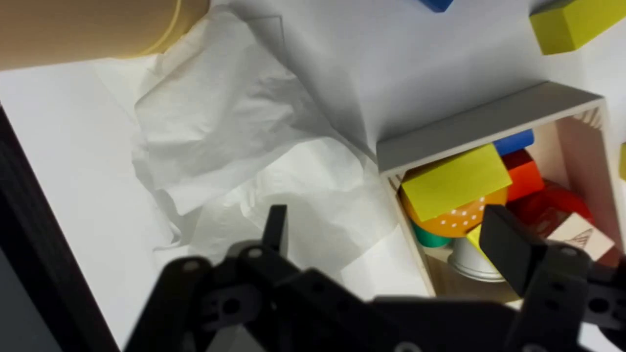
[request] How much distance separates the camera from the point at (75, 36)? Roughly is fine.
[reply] About 16cm.
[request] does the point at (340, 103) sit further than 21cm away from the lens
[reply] Yes.
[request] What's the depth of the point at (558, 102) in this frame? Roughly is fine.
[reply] About 23cm.
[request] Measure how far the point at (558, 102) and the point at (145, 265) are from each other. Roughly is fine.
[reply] About 38cm.
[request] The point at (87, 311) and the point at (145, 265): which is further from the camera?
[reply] The point at (87, 311).
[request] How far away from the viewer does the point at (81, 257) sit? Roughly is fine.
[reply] About 37cm.
